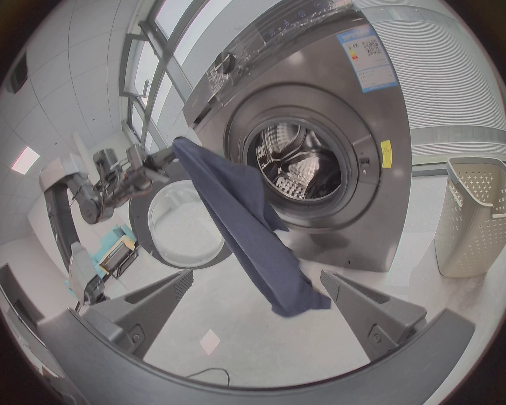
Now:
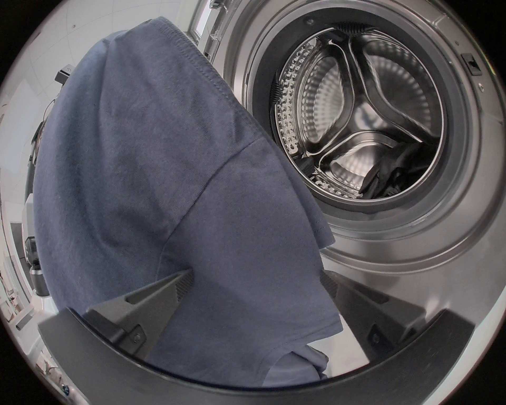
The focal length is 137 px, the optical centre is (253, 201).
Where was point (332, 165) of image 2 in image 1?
[289, 168]
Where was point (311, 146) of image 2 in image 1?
[275, 155]
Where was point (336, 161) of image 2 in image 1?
[292, 166]
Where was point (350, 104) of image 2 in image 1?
[303, 133]
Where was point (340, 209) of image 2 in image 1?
[295, 204]
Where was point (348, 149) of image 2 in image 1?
[300, 159]
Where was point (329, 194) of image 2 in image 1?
[288, 196]
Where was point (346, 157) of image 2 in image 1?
[299, 163]
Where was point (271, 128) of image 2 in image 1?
[254, 160]
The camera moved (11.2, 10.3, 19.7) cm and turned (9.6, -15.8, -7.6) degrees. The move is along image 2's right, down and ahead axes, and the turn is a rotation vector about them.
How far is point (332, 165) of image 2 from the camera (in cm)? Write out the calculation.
Same point in image 1: (289, 168)
Lens distortion: too large to triangulate
Depth: about 43.5 cm
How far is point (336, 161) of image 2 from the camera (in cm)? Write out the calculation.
Same point in image 1: (292, 166)
Lens distortion: too large to triangulate
Depth: about 41.6 cm
